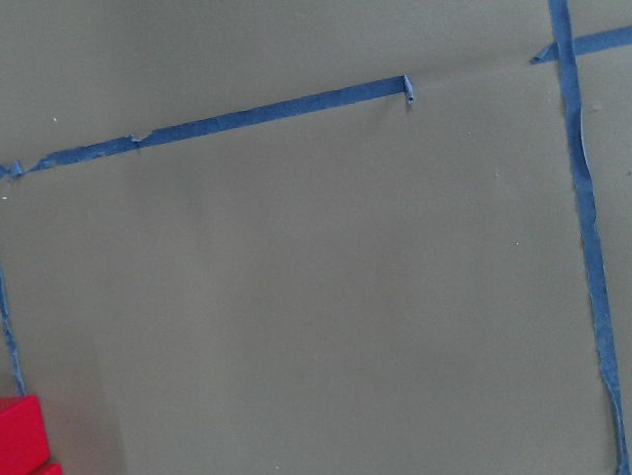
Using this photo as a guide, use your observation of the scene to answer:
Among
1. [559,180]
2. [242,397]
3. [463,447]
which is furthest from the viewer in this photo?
[242,397]

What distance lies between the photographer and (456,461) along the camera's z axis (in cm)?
30.0

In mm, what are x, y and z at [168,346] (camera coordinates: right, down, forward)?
(-101, 75, 326)

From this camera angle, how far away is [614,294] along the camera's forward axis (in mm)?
278

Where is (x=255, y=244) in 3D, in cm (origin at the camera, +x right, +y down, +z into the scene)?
(-4.0, 0.5, 31.0)

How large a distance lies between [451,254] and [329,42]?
15.1 cm

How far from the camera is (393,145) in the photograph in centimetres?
29.1

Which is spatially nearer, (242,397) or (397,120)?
(397,120)

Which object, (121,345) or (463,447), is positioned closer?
(463,447)

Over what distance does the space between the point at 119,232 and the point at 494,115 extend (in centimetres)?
25.4

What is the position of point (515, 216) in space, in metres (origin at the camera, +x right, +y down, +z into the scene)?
(0.119, -0.012, 0.283)

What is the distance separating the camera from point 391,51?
0.942ft

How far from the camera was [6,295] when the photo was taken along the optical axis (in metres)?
0.343

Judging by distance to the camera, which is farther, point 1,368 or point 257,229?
point 1,368

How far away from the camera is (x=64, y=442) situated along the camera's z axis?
0.345 metres

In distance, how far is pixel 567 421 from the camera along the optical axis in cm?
28.8

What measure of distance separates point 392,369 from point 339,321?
45 mm

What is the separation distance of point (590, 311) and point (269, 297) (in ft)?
0.642

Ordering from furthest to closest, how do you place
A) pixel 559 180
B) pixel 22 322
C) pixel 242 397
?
pixel 22 322 → pixel 242 397 → pixel 559 180

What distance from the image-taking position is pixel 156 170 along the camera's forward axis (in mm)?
317

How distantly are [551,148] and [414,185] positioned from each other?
8.1 centimetres

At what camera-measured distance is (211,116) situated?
308 mm

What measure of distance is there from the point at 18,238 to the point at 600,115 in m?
0.388
